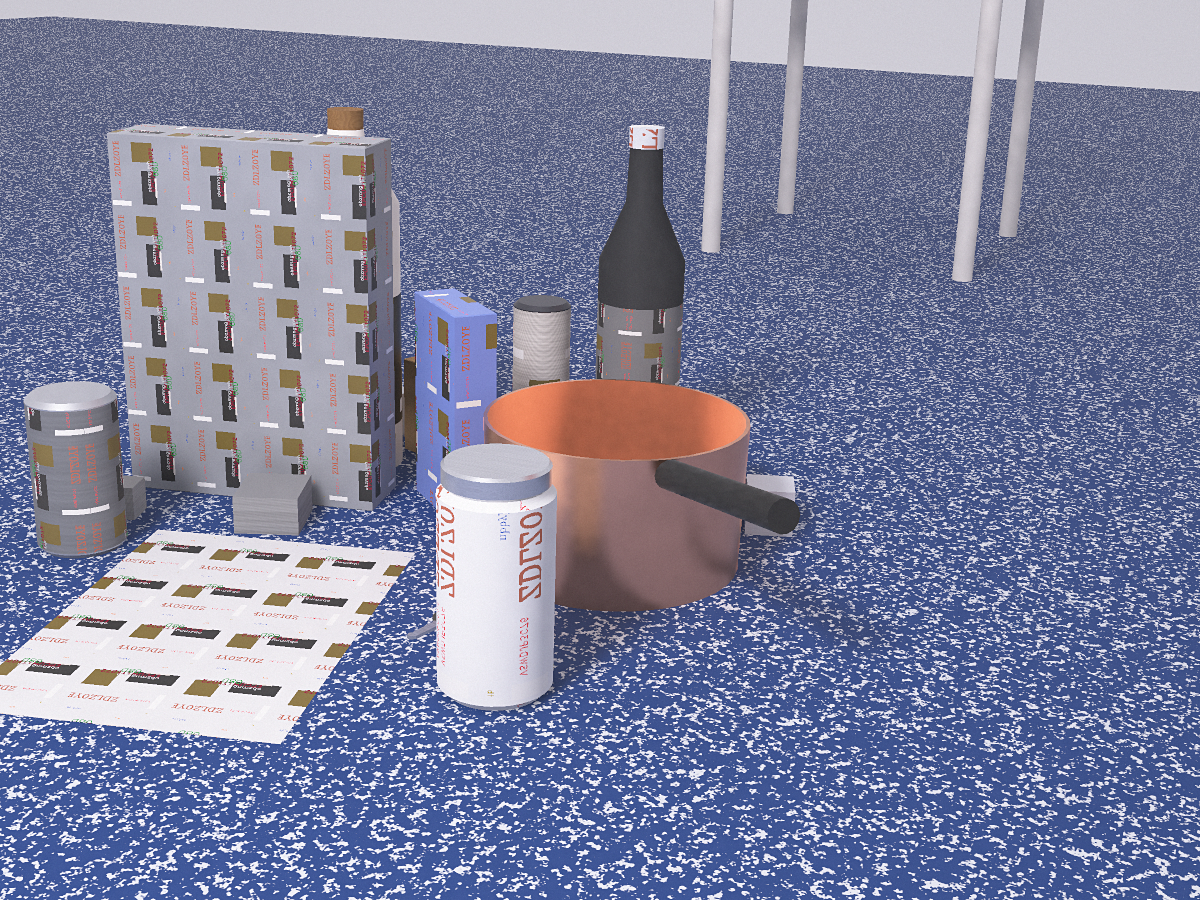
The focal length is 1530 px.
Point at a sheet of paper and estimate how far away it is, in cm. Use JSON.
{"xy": [202, 636], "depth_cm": 103.5}
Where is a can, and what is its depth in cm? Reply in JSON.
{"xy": [76, 468], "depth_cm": 112.7}
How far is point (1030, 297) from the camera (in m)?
2.082
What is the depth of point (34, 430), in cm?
112.2
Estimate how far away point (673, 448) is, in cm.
124.1
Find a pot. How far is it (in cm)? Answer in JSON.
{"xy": [640, 504], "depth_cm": 106.5}
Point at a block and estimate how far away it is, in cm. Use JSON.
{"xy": [272, 504], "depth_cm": 120.0}
